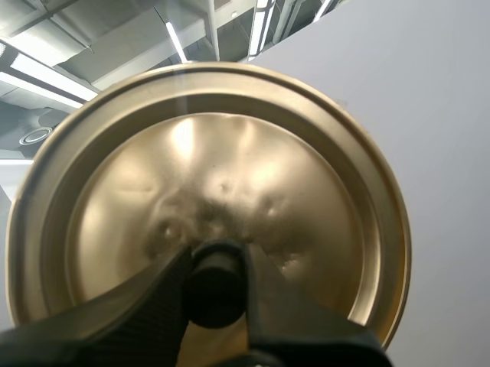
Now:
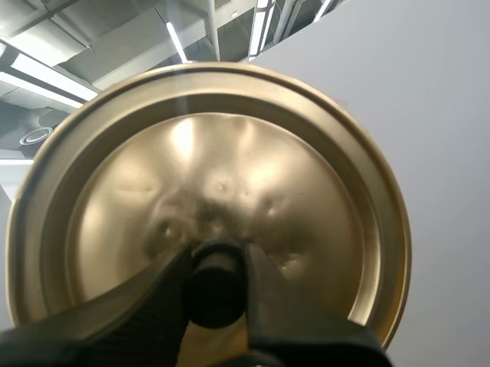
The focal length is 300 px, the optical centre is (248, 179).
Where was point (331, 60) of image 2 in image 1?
[331, 59]
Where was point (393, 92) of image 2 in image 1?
[393, 92]
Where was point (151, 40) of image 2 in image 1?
[151, 40]
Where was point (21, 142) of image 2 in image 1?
[21, 142]
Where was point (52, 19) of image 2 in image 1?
[51, 19]
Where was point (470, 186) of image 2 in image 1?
[470, 186]
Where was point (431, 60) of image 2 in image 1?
[431, 60]
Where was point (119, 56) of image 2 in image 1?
[119, 56]
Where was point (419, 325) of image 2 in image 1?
[419, 325]
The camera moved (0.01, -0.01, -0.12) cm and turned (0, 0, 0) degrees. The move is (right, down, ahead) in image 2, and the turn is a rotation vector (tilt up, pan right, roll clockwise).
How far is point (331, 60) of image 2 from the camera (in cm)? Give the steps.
Same point in image 1: (331, 59)
Lens distortion: small
Without the rotation = (331, 59) rotated by (0, 0, 0) degrees = (331, 59)
Disparity in y = 59 - 60 = -1 px, too small to triangulate
Estimated depth ≈ 41.7 cm
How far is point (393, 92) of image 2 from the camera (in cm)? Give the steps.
Same point in image 1: (393, 92)
Lens distortion: small
Without the rotation = (393, 92) rotated by (0, 0, 0) degrees = (393, 92)
Disparity in x = 393 - 393 = 0 px, too small to triangulate
Estimated depth ≈ 40.1 cm
